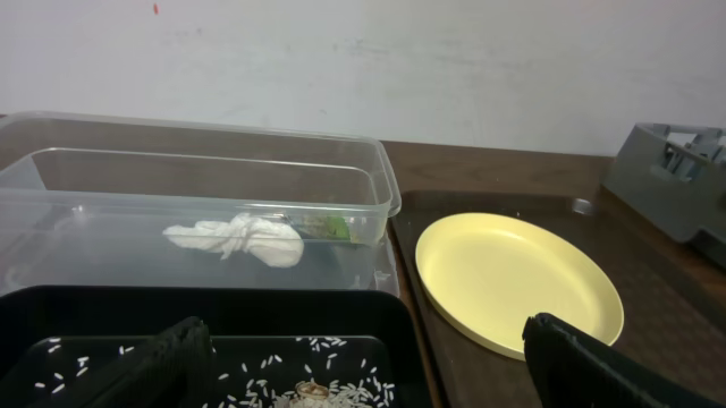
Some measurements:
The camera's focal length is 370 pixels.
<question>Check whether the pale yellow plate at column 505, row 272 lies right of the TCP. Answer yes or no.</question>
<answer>yes</answer>
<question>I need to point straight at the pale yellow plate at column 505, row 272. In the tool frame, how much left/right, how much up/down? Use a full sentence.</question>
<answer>The alignment correction needed for the pale yellow plate at column 505, row 272 in the gripper's frame is 5.5 inches right and 5.9 inches down.</answer>
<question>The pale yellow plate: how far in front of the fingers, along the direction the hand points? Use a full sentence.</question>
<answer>Measured along the approach axis, the fingertips are short of the pale yellow plate by 9.0 inches.</answer>
